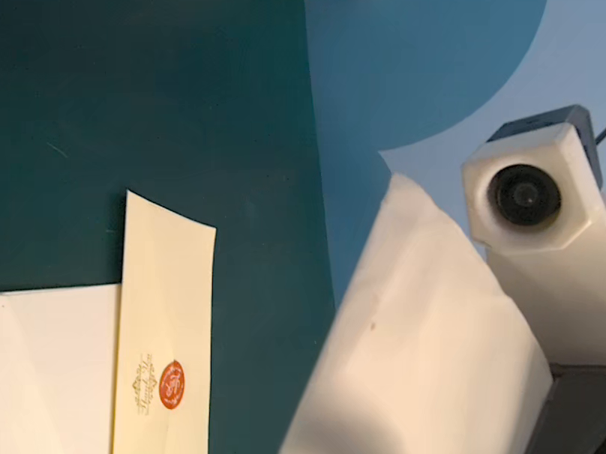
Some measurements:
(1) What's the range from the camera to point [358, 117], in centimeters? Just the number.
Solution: 69.3
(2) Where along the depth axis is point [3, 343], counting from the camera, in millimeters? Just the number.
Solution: 230
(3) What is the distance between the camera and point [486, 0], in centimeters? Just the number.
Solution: 63.4
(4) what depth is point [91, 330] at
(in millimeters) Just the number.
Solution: 280
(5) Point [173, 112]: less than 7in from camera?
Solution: no
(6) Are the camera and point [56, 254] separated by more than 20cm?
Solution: yes
